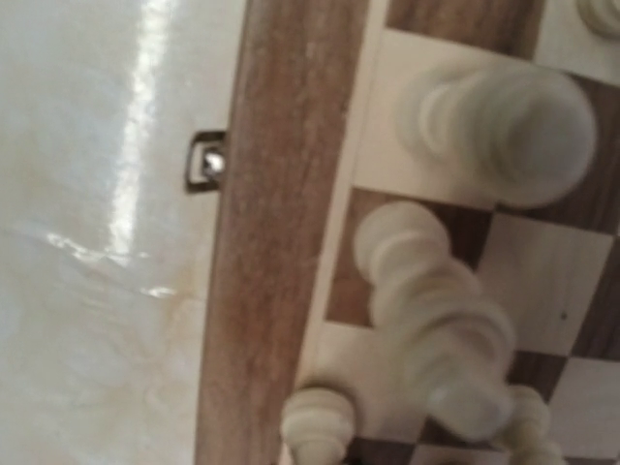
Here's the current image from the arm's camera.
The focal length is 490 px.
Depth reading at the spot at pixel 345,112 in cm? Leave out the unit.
9.3
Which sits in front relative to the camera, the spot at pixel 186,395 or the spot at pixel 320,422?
spot at pixel 320,422
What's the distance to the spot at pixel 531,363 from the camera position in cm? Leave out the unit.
10.8
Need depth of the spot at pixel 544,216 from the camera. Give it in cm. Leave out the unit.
9.7
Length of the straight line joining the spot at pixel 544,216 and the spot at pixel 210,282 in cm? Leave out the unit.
7.2
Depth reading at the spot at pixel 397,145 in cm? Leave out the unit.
9.4
